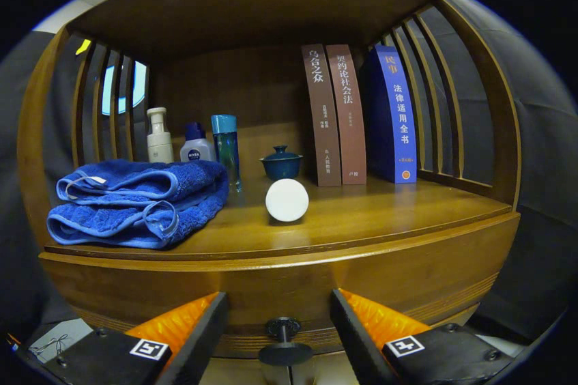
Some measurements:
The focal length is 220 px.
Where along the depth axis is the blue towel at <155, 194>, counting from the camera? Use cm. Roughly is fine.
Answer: 16 cm
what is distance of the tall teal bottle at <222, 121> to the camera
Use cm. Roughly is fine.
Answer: 32 cm
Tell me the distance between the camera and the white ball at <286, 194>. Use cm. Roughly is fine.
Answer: 18 cm
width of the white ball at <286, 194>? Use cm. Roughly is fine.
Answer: 4 cm
